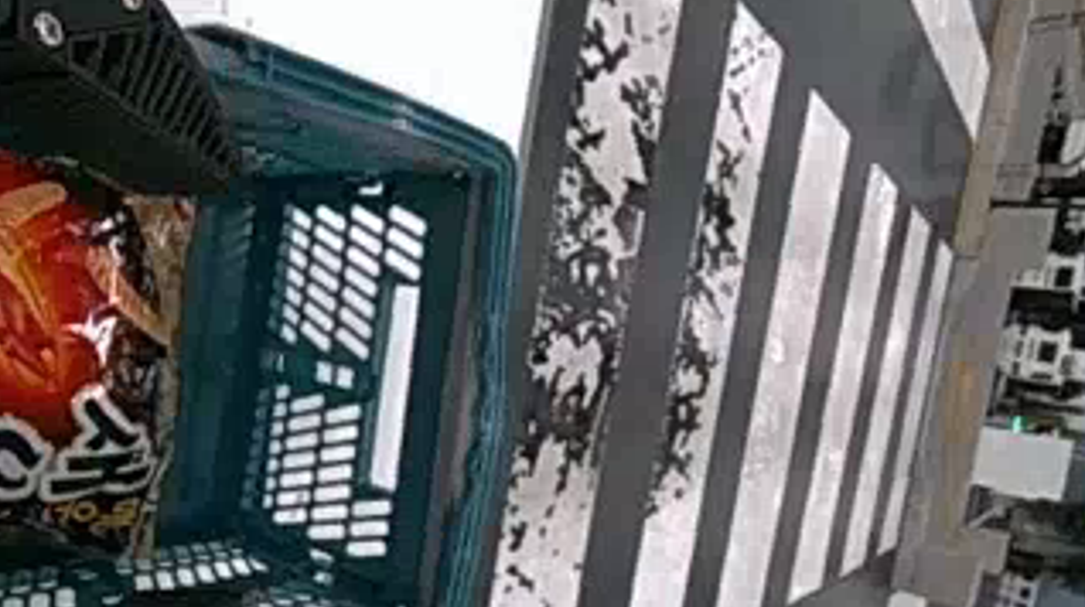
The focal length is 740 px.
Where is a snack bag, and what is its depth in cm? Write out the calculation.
Position in the image: (35, 315)
Endpoints: (35, 535), (41, 160)
Span in the image = √((41 - 35)² + (535 - 160)²) = 375 px
Physical span ≈ 13.7 cm
Depth = focal length × physical span / span in the image = 740 × 13.7 / 375 = 27.0 cm
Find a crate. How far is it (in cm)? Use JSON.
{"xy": [332, 479], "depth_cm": 34.1}
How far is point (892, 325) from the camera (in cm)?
431.7
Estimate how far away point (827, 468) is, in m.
3.82
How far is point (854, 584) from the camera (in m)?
4.80
